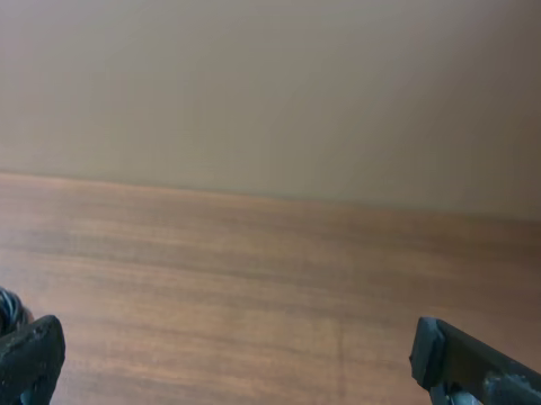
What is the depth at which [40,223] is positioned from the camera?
0.492m

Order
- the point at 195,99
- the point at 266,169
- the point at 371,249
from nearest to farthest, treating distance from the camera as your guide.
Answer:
the point at 371,249 < the point at 195,99 < the point at 266,169

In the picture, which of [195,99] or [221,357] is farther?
[195,99]

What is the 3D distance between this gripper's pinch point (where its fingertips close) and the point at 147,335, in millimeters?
273

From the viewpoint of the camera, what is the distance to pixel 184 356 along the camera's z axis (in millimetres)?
315

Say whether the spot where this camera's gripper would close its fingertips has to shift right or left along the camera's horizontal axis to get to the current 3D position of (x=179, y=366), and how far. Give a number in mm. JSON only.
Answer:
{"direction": "left", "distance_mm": 70}

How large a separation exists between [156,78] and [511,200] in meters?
0.612

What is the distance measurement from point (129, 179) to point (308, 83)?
350mm

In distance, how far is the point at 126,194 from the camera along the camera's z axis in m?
0.599

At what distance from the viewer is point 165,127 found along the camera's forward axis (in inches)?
23.58

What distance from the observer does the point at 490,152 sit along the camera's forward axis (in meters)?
0.594

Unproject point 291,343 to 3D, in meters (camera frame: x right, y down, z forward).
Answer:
(0.019, 0.132, 0.341)

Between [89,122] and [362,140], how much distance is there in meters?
0.454

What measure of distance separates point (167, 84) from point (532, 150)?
57.8 cm

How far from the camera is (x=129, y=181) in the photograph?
2.105 ft

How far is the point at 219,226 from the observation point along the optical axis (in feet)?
1.739

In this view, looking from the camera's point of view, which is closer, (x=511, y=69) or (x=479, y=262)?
(x=479, y=262)

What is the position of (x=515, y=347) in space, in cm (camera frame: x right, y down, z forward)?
(23.6, 14.0, 36.7)

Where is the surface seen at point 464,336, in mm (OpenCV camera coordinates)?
(43, 30, 83)

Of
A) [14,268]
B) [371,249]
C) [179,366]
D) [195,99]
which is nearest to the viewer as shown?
[179,366]

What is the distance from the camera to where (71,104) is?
1.923ft

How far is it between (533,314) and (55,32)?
0.741 m

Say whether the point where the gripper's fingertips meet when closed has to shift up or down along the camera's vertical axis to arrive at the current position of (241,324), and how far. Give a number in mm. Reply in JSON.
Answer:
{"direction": "down", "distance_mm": 85}

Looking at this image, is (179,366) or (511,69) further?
(511,69)

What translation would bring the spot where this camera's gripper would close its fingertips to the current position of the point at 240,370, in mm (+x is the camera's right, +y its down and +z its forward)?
(-19, 108, 213)

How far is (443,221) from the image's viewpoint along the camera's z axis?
0.612 metres

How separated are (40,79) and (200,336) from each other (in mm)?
511
